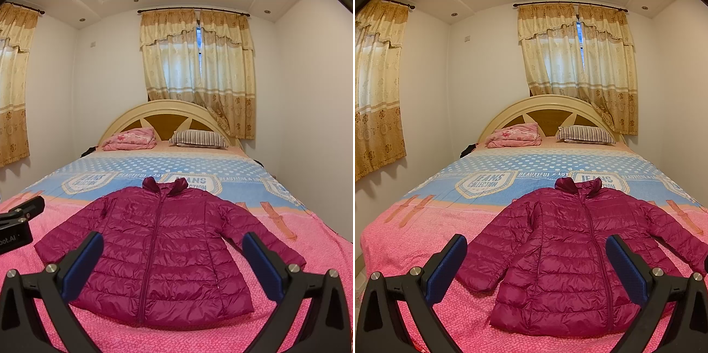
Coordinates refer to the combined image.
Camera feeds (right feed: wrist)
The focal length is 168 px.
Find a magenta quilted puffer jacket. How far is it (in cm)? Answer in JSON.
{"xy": [561, 253], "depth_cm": 36.0}
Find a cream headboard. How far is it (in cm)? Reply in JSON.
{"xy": [550, 101], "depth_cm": 173.5}
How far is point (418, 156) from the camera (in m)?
1.51
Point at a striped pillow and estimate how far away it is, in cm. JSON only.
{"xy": [588, 134], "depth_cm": 157.6}
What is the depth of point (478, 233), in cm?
47.5
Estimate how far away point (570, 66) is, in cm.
152.8
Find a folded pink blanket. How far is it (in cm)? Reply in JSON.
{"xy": [515, 136], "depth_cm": 155.1}
